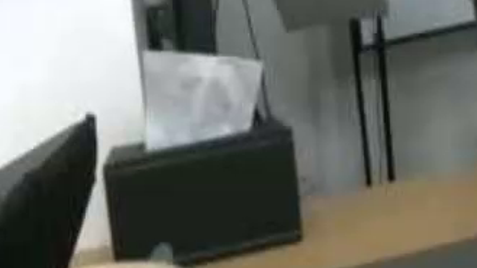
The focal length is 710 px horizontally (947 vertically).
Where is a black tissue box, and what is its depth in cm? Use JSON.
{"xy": [218, 199], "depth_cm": 73.9}
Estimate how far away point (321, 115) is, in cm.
317.4
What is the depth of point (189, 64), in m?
0.76
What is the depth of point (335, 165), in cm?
321.4
